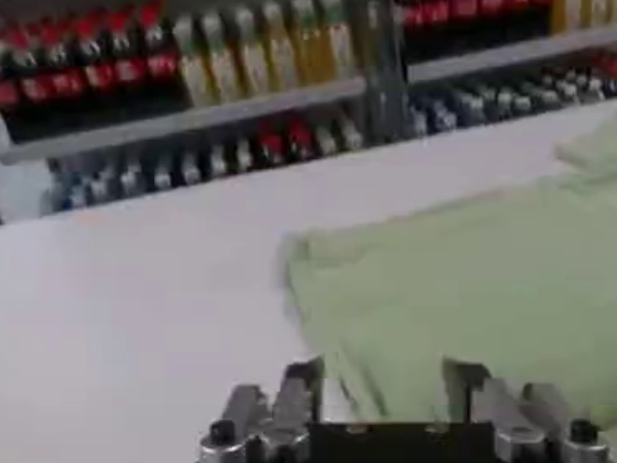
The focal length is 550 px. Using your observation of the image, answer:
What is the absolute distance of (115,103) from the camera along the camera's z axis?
4.481 ft

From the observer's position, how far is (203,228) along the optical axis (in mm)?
613

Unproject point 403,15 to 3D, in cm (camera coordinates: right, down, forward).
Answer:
(23.9, -53.4, 134.6)

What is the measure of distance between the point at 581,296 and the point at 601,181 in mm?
187

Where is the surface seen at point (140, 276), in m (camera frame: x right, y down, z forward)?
(-0.161, 0.043, 0.543)

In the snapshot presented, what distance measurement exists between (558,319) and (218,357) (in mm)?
249

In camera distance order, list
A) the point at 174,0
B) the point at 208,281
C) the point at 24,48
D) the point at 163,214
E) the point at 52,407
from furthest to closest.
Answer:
1. the point at 174,0
2. the point at 24,48
3. the point at 163,214
4. the point at 208,281
5. the point at 52,407

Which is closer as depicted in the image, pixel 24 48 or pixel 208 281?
pixel 208 281

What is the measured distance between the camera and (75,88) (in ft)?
4.33

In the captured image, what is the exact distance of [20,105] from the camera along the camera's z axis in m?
1.34

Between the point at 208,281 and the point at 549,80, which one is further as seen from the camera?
the point at 549,80

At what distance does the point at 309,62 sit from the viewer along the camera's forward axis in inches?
54.42

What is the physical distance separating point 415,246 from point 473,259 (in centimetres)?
5.5

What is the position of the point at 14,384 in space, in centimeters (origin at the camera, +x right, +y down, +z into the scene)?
(-22.3, 11.6, 43.2)

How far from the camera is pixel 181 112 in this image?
1350 millimetres

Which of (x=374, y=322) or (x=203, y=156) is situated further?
(x=203, y=156)

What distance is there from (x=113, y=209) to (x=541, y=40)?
1.20 metres

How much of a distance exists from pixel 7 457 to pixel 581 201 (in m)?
0.50

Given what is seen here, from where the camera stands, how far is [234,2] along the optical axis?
1553 mm

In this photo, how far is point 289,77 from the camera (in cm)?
138.0

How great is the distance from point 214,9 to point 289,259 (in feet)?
4.11

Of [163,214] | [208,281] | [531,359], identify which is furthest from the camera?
[163,214]

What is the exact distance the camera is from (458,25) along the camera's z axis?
139.9cm
